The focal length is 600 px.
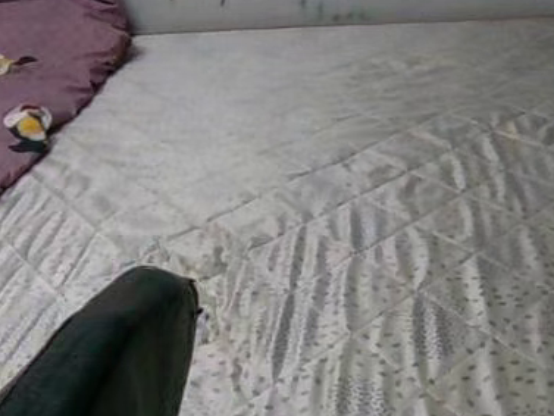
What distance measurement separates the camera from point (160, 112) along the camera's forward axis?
1108 mm

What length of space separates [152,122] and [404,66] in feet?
1.594

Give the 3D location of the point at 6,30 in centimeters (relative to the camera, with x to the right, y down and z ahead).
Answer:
(-56.0, -36.9, 135.1)

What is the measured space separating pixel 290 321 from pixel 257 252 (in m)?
0.132

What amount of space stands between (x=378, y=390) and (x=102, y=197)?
52.5 centimetres

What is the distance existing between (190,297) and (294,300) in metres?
0.561

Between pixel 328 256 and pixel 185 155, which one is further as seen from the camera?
pixel 185 155

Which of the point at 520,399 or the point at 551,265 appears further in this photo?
the point at 551,265

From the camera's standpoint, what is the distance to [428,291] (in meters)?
0.633

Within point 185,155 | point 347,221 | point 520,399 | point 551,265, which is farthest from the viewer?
point 185,155

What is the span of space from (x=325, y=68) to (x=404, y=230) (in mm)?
554

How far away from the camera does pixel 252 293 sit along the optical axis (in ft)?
2.212

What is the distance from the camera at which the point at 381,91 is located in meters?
1.075

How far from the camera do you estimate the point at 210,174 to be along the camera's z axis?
2.971 feet

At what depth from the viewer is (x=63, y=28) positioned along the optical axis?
1.335 m

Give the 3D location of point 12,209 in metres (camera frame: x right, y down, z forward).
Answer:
(-0.374, 0.005, 0.899)

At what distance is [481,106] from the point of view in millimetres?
987

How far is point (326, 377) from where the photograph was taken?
1.826ft

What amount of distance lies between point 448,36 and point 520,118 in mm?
402

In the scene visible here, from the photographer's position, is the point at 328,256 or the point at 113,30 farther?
the point at 113,30

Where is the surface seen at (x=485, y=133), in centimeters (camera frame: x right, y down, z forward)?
(32.6, -11.7, 91.0)

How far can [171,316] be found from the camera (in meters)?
0.089

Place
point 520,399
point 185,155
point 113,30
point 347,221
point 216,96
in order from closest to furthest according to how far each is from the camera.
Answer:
point 520,399
point 347,221
point 185,155
point 216,96
point 113,30
